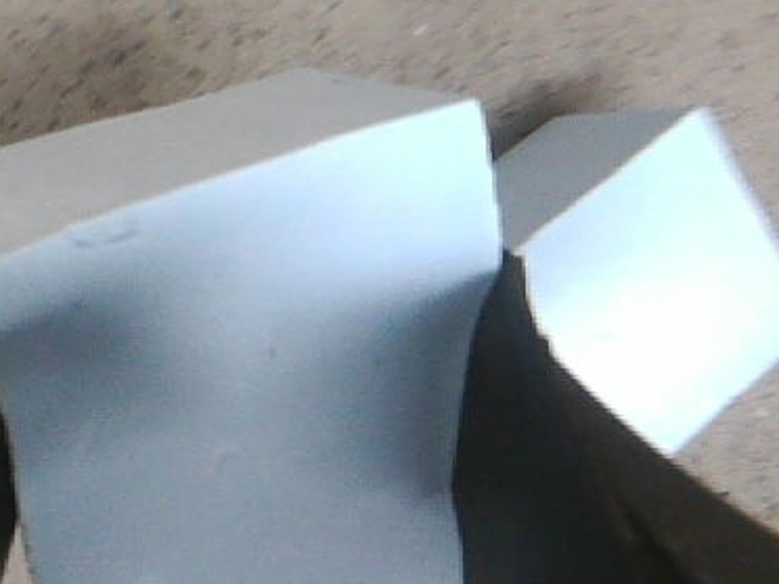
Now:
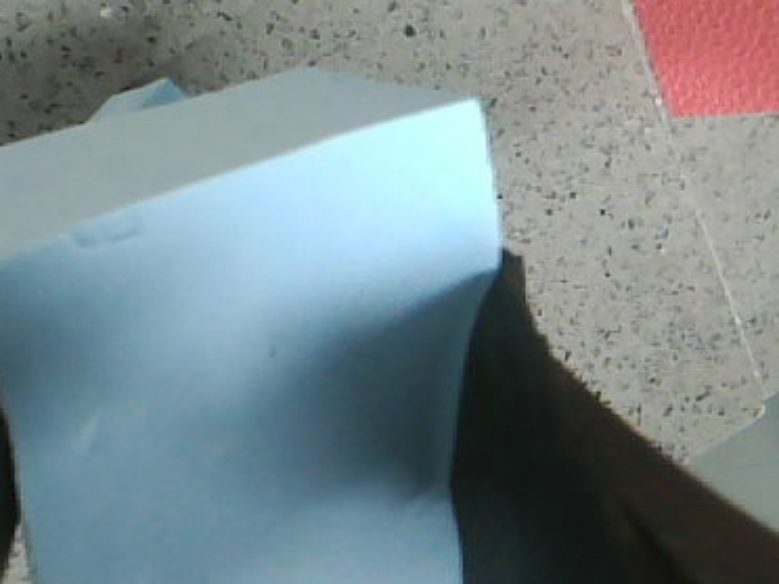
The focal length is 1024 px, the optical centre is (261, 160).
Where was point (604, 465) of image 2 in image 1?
on the gripper
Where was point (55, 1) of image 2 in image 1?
[530, 30]
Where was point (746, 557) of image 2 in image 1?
on the gripper
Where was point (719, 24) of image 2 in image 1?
out of view
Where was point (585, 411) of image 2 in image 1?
on the gripper
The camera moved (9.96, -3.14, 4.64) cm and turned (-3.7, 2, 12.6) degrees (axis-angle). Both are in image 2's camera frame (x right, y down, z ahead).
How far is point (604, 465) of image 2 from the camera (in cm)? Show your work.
In image 1: it moves with the camera, so can't triangulate
Depth by eye ~ 8.5 cm
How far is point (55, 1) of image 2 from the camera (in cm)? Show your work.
In image 1: (530, 30)
Lens distortion: small
With the camera's turn undone = (530, 30) rotated by (3.7, -2, -12.6) degrees = (453, -88)
Shift in x = 453 - 55 = 398 px
Pixels from centre = 453 - 261 = 192 px
Depth = (focal length * move right - pixels from centre * move ahead) / shift = (1024 * 9.96 - 192 * 4.64) / 398 = (10199.04 - 890.88) / 398 = 9308.16 / 398 = 23.4 cm
